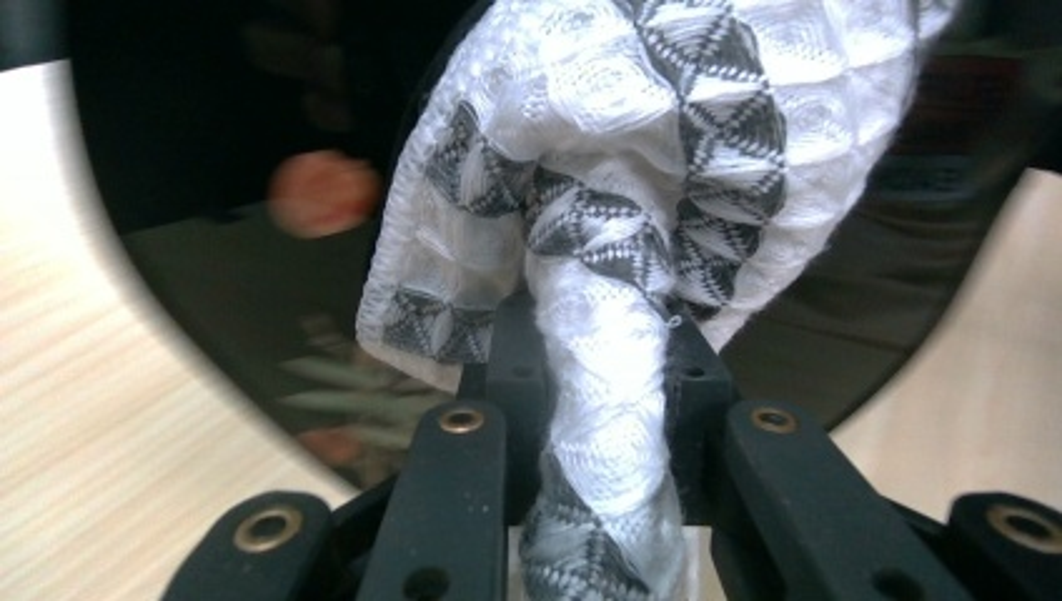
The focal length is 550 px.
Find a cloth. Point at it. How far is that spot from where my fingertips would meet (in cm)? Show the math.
Where the fingertips would meet: at (580, 310), depth ≈ 11.2 cm
Cloth: at (647, 143), depth ≈ 7.4 cm
Ahead = object depth - fingertip depth = 7.4 - 11.2 = -3.8 cm
Right of the fingertips ≈ 0.6 cm
Down from the fingertips ≈ -2.3 cm
Straight-line distance = sqrt(ahead^2 + right^2 + down^2) = sqrt((-3.8)^2 + 0.6^2 + (-2.3)^2) = 4.5 cm
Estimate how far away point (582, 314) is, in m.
0.078
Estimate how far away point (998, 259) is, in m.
0.291
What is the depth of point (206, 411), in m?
0.188
